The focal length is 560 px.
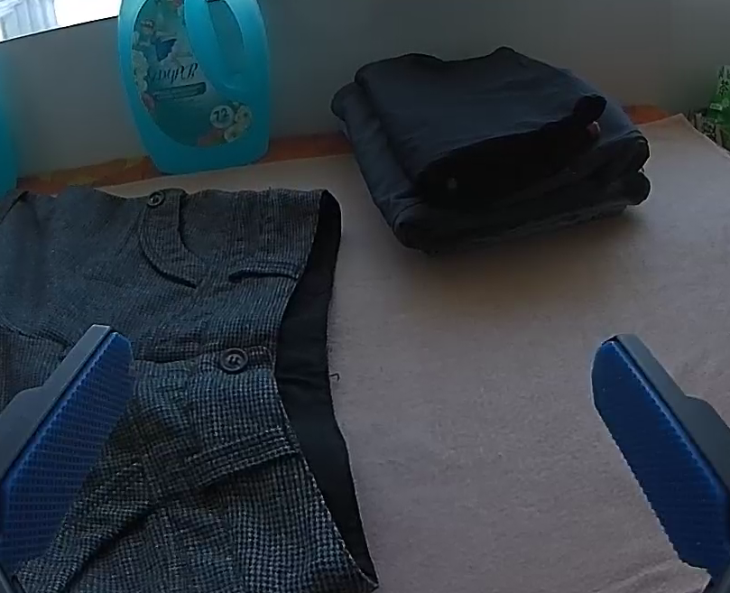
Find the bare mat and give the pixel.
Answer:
(582, 293)

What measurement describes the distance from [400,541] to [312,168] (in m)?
0.398

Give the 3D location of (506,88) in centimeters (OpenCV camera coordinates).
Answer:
(13.1, -18.5, 46.6)

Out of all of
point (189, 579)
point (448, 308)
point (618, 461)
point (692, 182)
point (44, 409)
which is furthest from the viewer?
point (692, 182)

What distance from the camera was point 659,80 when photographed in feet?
2.058

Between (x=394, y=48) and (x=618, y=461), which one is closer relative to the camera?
(x=618, y=461)

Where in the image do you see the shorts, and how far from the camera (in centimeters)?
(176,329), 34.2 centimeters

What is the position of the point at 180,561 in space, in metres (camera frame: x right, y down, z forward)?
(-0.080, 0.123, 0.220)

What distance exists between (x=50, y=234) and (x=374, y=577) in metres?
0.381

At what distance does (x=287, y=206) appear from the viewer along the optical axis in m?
0.434

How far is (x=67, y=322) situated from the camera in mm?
351

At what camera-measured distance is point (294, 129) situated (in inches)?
24.35

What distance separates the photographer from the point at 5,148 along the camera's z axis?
1.774 feet

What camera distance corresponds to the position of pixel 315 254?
419 millimetres

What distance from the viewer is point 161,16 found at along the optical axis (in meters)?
0.446

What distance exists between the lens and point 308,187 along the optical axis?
525 mm

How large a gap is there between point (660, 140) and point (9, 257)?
685mm

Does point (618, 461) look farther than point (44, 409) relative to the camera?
Yes

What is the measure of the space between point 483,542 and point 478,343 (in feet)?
0.456
